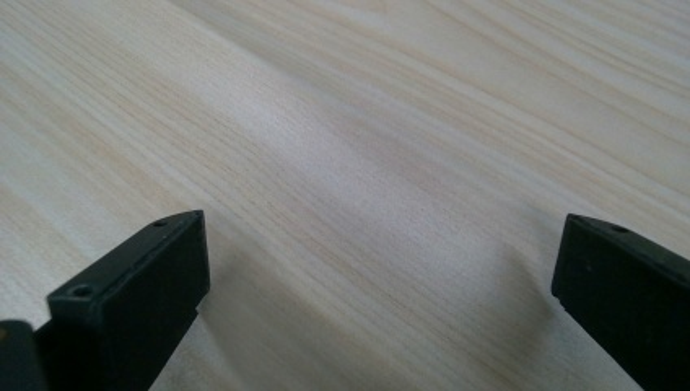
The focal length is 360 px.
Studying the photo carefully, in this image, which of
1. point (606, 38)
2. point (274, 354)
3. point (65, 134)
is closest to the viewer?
point (274, 354)

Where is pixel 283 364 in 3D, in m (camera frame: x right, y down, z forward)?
(-0.016, 0.043, 0.091)

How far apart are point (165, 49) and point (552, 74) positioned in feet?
0.463

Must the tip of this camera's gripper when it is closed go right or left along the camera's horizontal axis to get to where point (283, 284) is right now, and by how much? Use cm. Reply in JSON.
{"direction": "left", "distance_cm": 2.6}

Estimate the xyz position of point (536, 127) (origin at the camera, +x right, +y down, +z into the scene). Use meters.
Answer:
(0.065, -0.023, 0.120)

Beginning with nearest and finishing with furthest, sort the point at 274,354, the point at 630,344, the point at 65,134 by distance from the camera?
1. the point at 630,344
2. the point at 274,354
3. the point at 65,134

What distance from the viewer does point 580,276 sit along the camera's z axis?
76 mm

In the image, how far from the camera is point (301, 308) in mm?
96

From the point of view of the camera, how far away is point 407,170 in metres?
0.112

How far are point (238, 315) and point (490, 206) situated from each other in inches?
3.15

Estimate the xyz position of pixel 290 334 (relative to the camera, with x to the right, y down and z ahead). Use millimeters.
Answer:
(-14, 37, 93)

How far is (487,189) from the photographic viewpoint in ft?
0.363

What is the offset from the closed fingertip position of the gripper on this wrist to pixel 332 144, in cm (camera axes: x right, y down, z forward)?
(-1.3, -2.3, 0.2)

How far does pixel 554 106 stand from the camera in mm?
124

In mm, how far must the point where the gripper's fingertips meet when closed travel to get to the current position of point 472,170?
35

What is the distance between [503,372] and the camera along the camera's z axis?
9.2 centimetres

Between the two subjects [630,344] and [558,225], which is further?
[558,225]

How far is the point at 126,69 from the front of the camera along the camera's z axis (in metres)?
0.123

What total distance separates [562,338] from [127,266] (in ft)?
0.347

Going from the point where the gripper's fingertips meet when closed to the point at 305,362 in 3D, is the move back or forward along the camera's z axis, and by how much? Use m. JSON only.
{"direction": "back", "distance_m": 0.022}

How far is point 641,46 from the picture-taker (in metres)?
0.136

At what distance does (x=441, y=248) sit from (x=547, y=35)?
0.322ft

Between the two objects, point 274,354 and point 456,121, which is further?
point 456,121

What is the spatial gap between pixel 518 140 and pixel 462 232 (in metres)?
0.039

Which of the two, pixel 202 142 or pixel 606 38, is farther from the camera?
pixel 606 38

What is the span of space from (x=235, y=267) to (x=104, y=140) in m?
0.061

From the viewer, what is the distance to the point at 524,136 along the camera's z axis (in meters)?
0.119
